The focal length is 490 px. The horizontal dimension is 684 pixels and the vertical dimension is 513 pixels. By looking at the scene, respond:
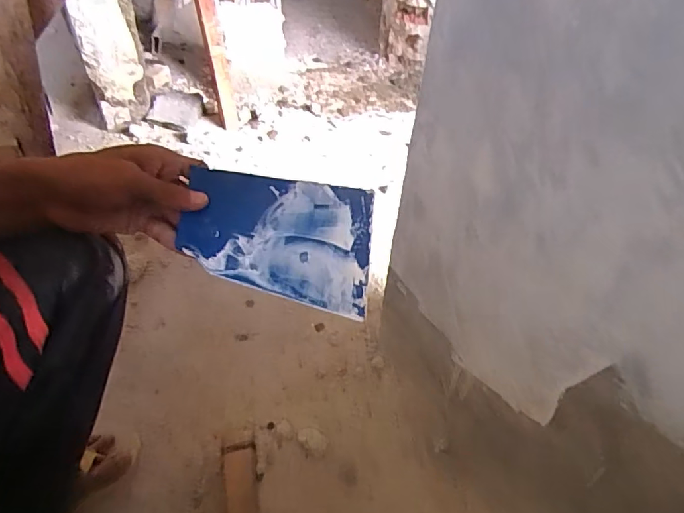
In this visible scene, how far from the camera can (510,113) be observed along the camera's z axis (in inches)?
15.39

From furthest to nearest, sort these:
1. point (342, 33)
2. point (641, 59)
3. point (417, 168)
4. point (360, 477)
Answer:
point (342, 33) → point (360, 477) → point (417, 168) → point (641, 59)

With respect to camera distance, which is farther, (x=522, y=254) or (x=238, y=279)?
(x=522, y=254)

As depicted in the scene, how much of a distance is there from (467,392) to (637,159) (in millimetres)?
339

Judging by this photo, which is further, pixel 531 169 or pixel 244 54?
pixel 244 54

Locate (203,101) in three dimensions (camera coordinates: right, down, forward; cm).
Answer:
(-35.7, -39.9, 127.6)

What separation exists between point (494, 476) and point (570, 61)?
49.9 centimetres

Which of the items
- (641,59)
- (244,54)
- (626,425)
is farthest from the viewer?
(244,54)

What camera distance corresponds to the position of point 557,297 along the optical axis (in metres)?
0.399

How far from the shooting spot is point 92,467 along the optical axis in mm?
597

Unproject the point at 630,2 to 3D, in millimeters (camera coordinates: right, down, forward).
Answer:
(170, -149, 291)

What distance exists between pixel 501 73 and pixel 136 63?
3.107 feet

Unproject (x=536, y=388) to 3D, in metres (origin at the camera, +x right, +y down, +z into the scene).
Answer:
(0.181, 0.123, 0.460)

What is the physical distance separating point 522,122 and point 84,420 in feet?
1.851

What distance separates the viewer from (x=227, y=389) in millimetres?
705

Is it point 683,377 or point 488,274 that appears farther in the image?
point 488,274

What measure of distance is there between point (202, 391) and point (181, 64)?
1.105 meters

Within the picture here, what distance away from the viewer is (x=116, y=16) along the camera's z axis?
1.018 metres

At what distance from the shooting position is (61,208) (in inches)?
13.87

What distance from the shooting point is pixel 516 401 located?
49.6 centimetres

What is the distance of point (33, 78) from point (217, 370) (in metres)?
0.436

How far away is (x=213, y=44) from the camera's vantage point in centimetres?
105.7

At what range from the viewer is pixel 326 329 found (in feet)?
2.573
